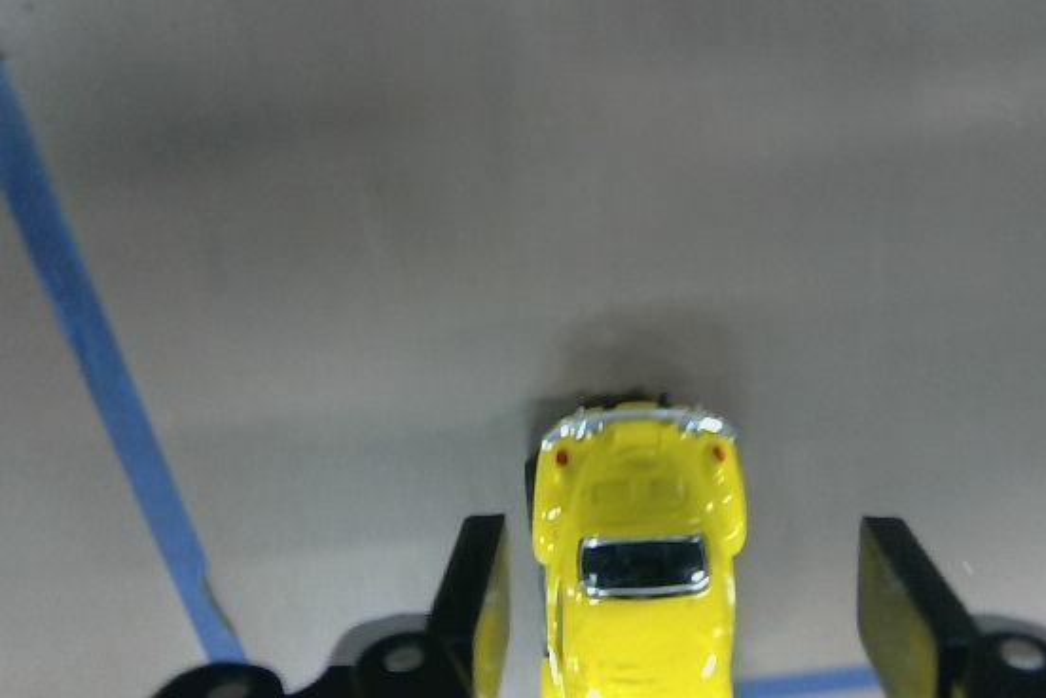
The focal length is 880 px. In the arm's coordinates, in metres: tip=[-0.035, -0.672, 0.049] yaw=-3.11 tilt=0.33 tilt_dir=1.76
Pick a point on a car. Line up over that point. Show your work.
Car: at (633, 480)
Going straight down, the gripper lands at: (666, 484)
Offset right in the image ≈ -0.007 m
Offset up in the image ≈ -0.001 m
Image right, in the arm's axes = (cos(yaw), sin(yaw)) = (cos(-3.11), sin(-3.11)) = (-1.000, -0.032)
Image up, in the arm's axes = (-sin(yaw), cos(yaw)) = (0.032, -1.000)
Move = offset right · image right + offset up · image up = -0.007 · (-1.000, -0.032) + (-0.001) · (0.032, -1.000) = (0.007, 0.001) m
New position = tip + move = (-0.035, -0.672) + (0.007, 0.001) = (-0.028, -0.671) m
Length of the move = √(0.007² + 0.001²) = 0.007 m
Lined up to begin with (within 0.02 m)? 0.007 < 0.02, so yes
